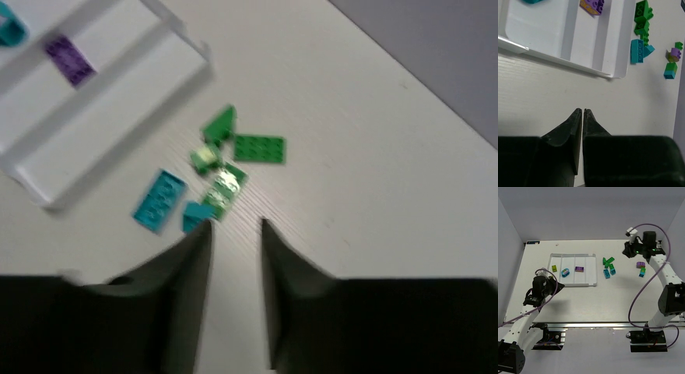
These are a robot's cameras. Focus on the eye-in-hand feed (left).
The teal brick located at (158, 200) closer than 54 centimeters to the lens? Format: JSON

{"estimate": true}

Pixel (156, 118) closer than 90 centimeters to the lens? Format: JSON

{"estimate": true}

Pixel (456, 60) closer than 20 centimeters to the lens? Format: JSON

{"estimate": false}

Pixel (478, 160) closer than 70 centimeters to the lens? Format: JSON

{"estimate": true}

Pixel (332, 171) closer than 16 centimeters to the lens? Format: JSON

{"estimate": false}

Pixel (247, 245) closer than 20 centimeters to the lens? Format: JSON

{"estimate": false}

